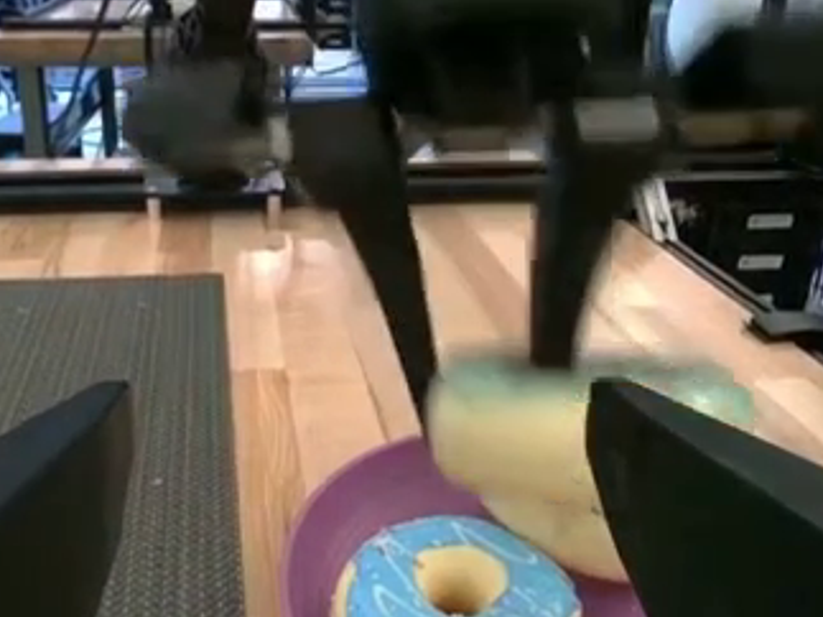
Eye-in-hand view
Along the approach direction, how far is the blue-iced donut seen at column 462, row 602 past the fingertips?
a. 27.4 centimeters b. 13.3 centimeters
b
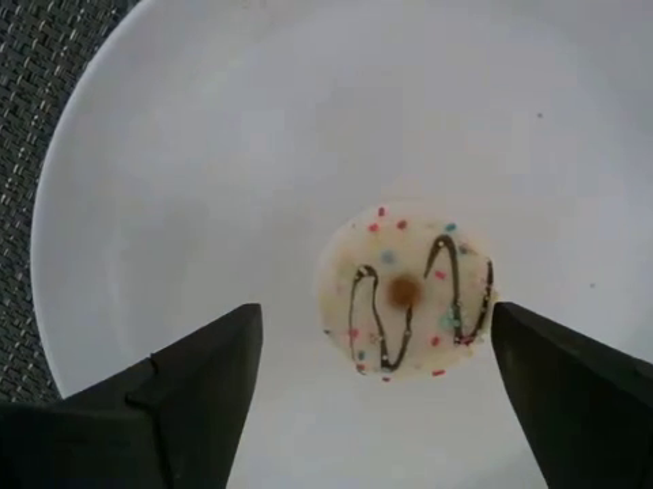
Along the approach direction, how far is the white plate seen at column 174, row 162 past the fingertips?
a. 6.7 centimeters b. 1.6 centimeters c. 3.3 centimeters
b
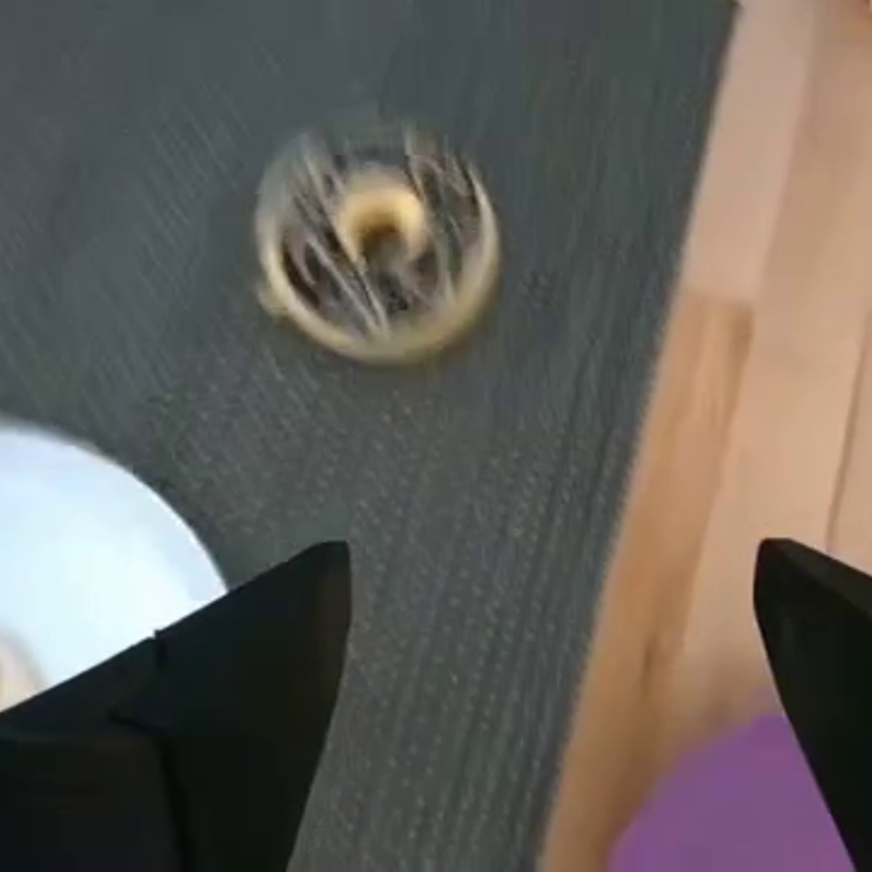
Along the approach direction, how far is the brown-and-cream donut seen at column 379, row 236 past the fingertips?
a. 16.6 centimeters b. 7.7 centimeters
a
